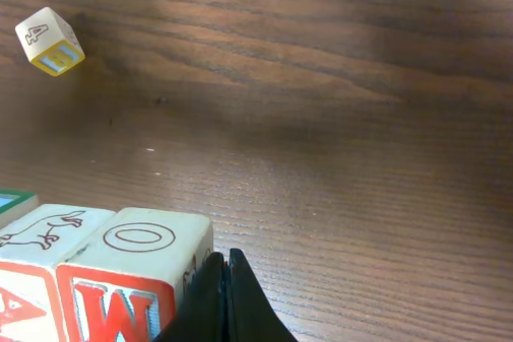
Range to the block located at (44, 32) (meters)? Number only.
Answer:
0.223
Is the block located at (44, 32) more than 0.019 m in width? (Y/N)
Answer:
Y
